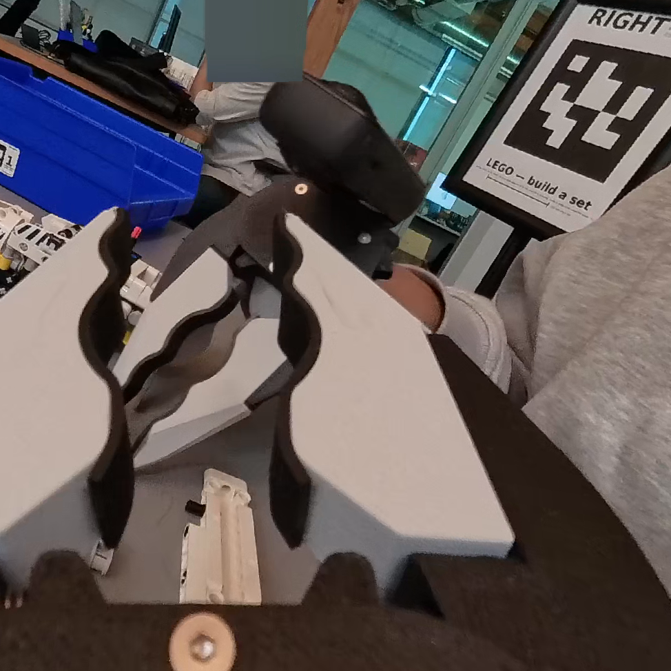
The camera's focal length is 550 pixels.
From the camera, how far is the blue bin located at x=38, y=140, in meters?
0.468 meters.
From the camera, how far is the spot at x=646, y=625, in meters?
0.068 meters.
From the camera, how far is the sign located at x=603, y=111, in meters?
0.738 meters.
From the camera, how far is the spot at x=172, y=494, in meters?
0.261 meters.
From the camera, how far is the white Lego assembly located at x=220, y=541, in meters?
0.248 meters.
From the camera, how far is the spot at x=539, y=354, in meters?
0.380 meters.
